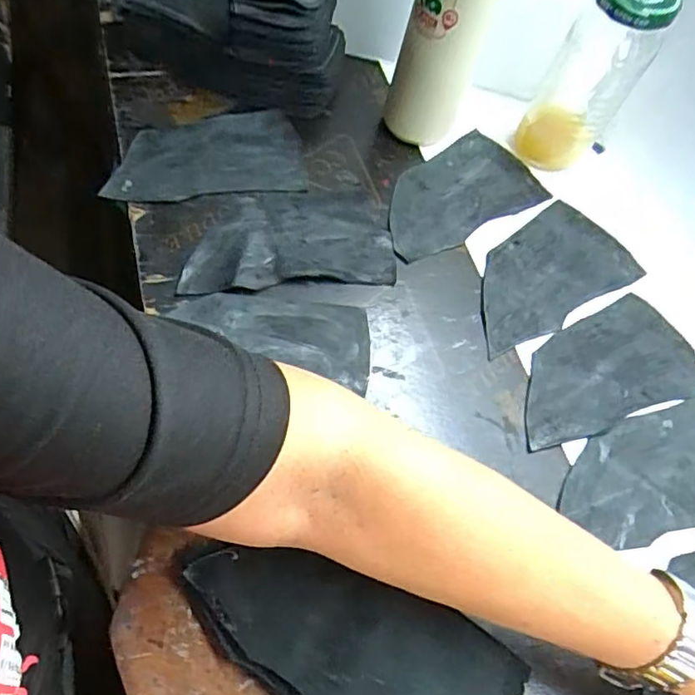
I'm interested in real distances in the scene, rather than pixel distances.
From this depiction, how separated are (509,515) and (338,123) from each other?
41.5 centimetres

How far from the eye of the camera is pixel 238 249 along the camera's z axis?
456mm

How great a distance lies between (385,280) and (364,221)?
5.6 centimetres

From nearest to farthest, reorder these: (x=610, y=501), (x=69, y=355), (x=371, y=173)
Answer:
(x=69, y=355) < (x=610, y=501) < (x=371, y=173)

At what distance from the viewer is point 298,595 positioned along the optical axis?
0.972 ft

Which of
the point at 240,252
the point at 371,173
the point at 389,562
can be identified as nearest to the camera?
the point at 389,562

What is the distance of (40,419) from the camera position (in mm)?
165

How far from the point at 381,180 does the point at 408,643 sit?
0.38 metres

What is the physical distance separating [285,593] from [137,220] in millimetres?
320

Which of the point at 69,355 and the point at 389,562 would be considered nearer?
the point at 69,355

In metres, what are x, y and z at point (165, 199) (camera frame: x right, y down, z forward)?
(-0.153, -0.122, 0.478)

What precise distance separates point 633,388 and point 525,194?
0.19m

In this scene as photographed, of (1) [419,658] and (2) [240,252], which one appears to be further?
(2) [240,252]

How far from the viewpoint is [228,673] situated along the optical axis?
29.1 centimetres

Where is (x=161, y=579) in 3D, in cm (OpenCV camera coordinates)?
(-10.7, 13.4, 30.8)

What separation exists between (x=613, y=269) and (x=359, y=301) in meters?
0.21

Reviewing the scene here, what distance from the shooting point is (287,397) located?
0.751 feet

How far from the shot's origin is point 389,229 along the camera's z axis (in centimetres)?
48.8

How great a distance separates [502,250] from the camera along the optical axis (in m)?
0.50

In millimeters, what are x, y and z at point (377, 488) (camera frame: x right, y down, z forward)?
(12, 59, 237)

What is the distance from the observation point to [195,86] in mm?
560

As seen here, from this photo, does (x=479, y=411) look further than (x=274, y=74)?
No

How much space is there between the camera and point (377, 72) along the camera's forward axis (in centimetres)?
56.9
